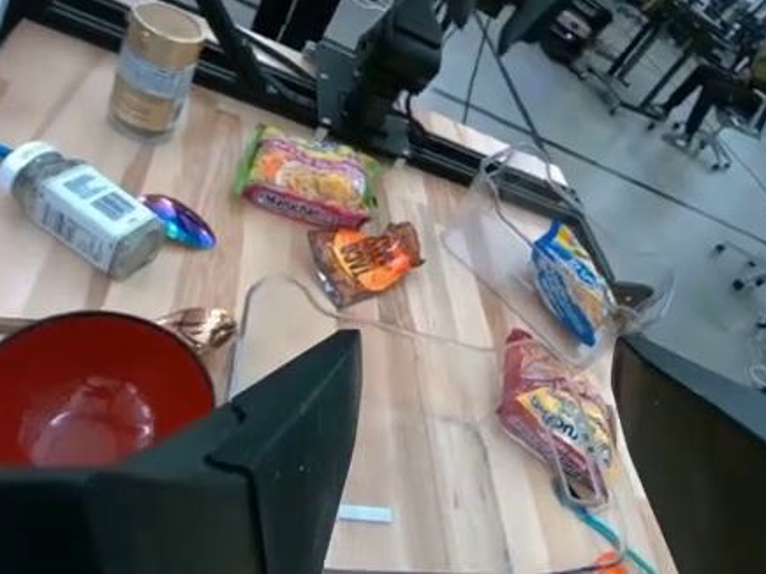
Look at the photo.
(1) What's the jar near (74, 203)'s width?
Solution: 54 millimetres
(2) Which is farther away in this picture, the white cap near (32, 150) or the packet near (363, 263)?
Solution: The packet
